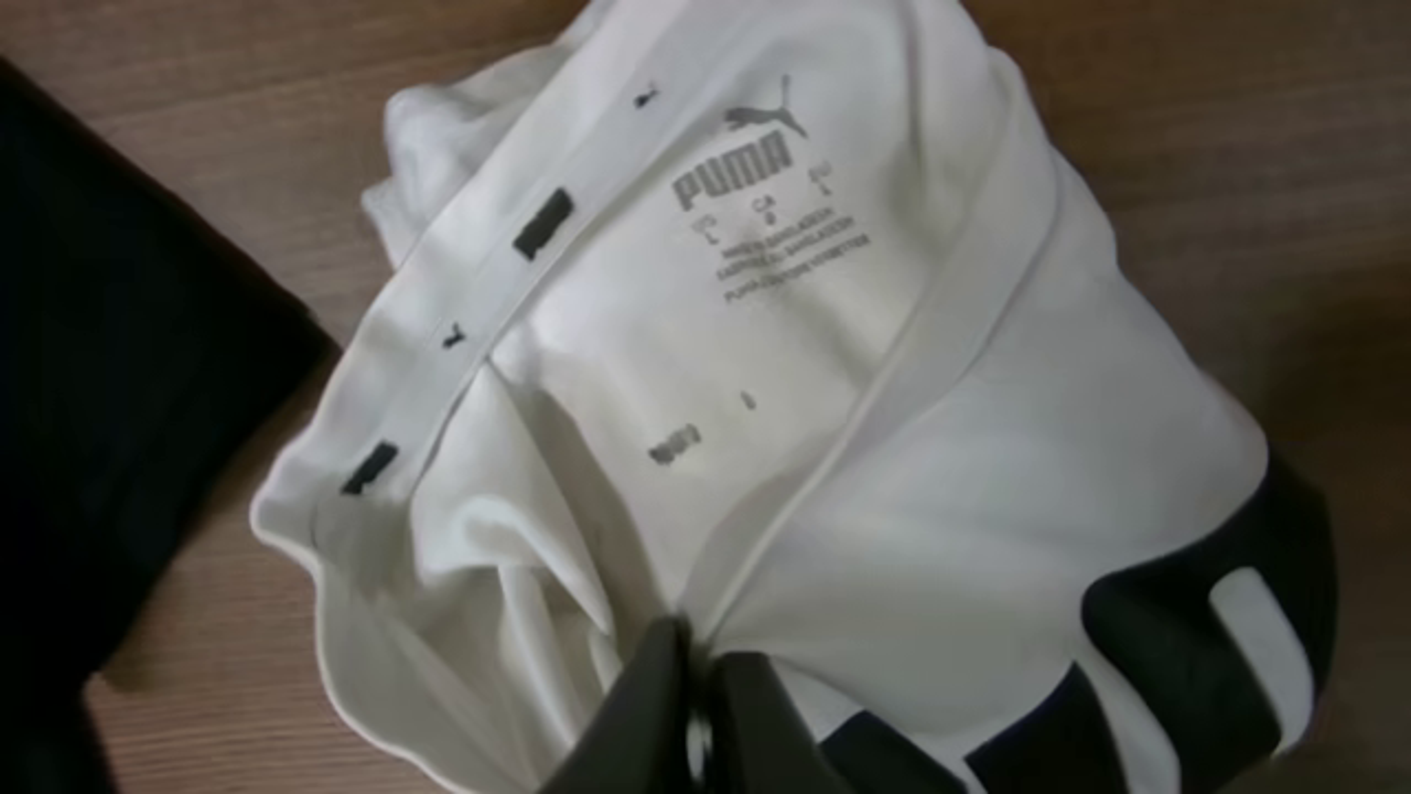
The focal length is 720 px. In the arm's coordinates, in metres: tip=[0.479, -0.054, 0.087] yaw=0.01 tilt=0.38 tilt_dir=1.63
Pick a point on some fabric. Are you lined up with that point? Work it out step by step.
Fabric: at (159, 345)
Where the gripper would land: (710, 498)
Error right in the picture: about -0.137 m
Error up in the picture: about 0.039 m
Picture right, in the arm's axes = (cos(yaw), sin(yaw)) = (cos(0.01), sin(0.01)) = (1.000, 0.010)
Picture up, in the arm's axes = (-sin(yaw), cos(yaw)) = (-0.010, 1.000)
Move = error right * picture right + error up * picture up = -0.137 * (1.000, 0.010) + 0.039 * (-0.010, 1.000) = (-0.137, 0.038) m
Target = tip + move = (0.479, -0.054) + (-0.137, 0.038) = (0.342, -0.016) m
Length of the move = sqrt((-0.137)^2 + 0.038^2) = 0.142 m
Lined up (within 0.02 m)? 0.142 >= 0.02, so no
